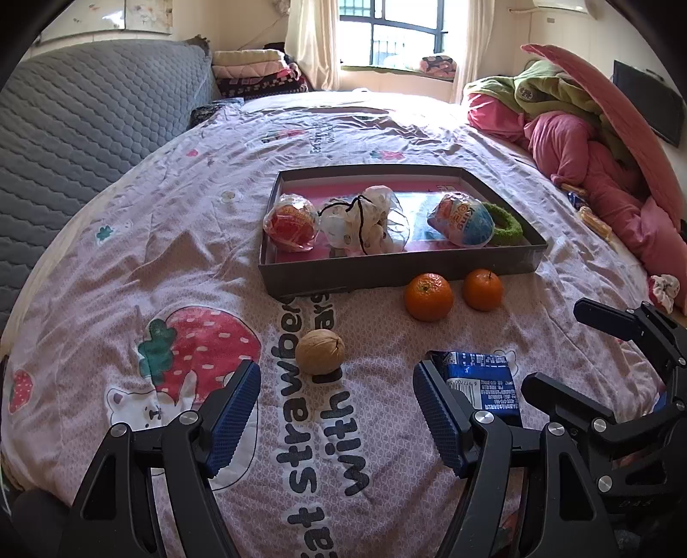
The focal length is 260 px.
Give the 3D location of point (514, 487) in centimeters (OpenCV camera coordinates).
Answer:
(11.6, 12.9, 11.1)

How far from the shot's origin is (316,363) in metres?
0.168

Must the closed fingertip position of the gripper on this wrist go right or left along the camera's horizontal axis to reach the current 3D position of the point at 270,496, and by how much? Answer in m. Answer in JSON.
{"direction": "left", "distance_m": 0.041}

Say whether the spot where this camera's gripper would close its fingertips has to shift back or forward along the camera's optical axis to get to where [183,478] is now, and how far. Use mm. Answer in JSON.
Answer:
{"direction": "back", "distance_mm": 84}

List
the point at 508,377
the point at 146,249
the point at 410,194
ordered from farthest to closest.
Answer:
1. the point at 410,194
2. the point at 146,249
3. the point at 508,377

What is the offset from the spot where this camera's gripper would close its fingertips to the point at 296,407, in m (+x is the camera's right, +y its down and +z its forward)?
(-0.029, 0.040, 0.032)

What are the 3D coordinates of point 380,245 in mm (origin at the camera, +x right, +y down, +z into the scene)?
(35, -42, 225)

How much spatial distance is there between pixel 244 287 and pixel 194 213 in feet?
0.576

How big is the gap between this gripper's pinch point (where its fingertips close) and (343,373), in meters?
0.055

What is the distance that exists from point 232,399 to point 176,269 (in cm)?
23.2

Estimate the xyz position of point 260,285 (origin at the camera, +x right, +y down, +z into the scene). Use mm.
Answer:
(-71, -8, 231)

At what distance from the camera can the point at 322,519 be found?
113mm

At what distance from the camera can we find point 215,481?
121 mm

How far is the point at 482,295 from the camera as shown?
202mm

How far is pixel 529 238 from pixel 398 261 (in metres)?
0.187

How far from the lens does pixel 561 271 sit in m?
0.253

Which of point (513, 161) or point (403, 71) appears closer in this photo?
point (513, 161)

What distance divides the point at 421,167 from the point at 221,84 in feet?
5.838

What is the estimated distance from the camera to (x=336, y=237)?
23.7cm

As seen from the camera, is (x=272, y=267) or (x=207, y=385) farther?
(x=272, y=267)

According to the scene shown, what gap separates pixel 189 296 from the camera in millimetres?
217

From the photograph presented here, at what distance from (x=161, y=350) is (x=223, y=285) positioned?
85 millimetres

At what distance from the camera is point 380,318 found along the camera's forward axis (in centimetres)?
20.5

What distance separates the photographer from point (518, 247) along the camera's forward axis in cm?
21.8

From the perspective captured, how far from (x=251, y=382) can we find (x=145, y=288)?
0.222m

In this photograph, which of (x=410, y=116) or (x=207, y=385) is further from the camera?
(x=410, y=116)

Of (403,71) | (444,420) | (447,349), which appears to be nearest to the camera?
(444,420)
